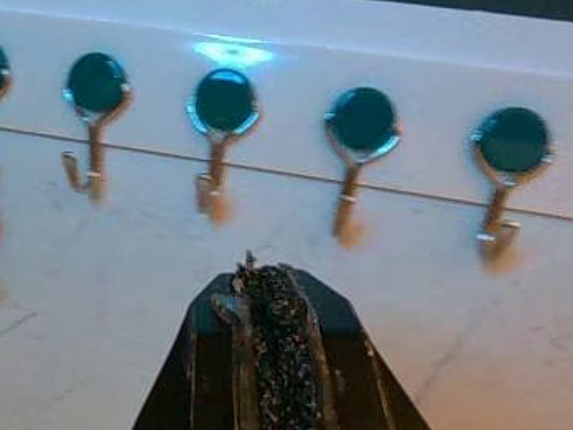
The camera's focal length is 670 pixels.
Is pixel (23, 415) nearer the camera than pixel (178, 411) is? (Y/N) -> N
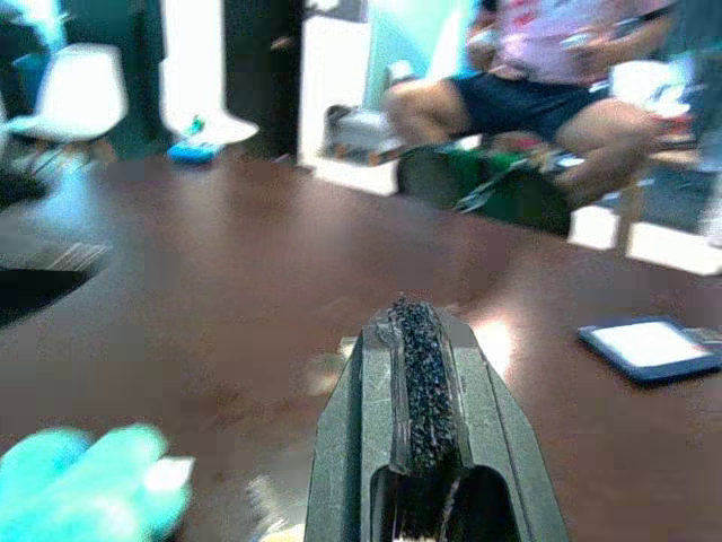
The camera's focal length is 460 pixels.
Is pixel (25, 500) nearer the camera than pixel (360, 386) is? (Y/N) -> N
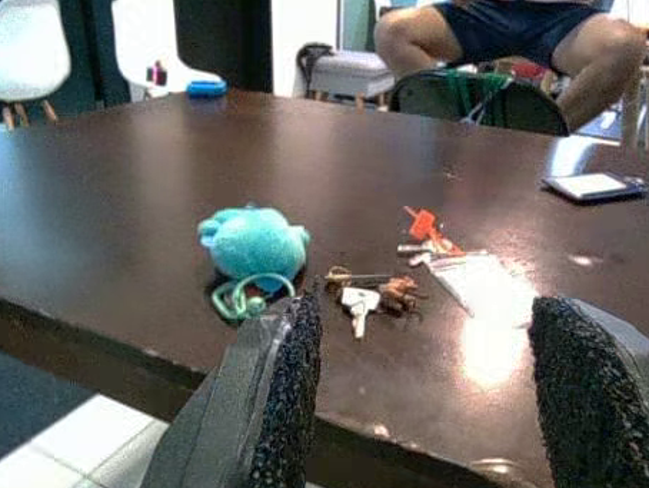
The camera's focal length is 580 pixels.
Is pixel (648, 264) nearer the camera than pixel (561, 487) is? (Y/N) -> N
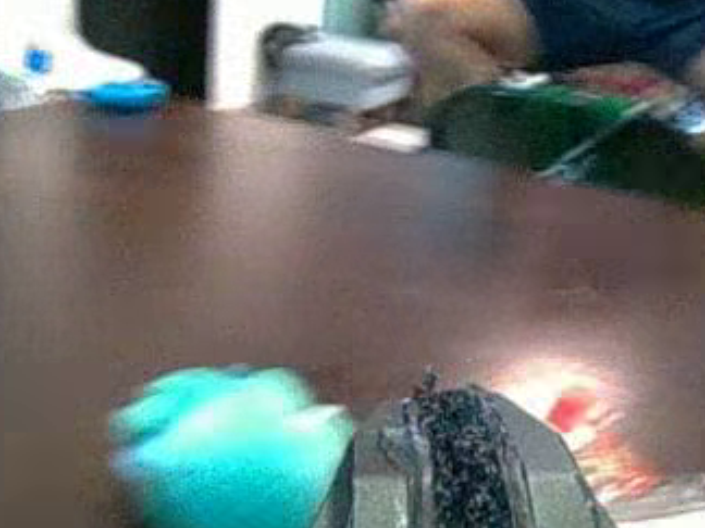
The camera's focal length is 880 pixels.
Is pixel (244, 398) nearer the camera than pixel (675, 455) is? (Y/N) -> Y
